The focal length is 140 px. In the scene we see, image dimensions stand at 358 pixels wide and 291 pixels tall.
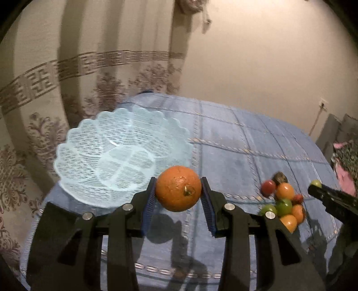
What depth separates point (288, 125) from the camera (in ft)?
1.570

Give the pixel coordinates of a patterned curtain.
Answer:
[45, 79]

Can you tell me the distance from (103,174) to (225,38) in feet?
3.874

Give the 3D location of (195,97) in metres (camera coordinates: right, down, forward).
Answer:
(0.154, -0.430, 1.131)

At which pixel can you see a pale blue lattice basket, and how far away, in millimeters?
(67, 143), 178 millimeters

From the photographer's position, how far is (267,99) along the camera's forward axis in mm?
979

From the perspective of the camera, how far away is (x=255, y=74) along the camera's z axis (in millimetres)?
894

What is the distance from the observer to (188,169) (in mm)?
109

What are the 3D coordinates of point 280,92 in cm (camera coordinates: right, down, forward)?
(90.8, -48.2, 90.4)

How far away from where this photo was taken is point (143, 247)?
13.1 cm

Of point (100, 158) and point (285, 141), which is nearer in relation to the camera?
point (100, 158)

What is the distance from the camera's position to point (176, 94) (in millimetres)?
1124

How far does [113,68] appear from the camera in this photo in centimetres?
34.1

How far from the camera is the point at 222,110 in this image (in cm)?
47.1

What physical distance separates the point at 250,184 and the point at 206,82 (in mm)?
1018

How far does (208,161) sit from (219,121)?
7.11 inches

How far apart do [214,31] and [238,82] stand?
1.554 feet

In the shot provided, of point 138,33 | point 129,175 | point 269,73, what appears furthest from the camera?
point 269,73

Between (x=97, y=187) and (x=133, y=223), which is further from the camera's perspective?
(x=97, y=187)
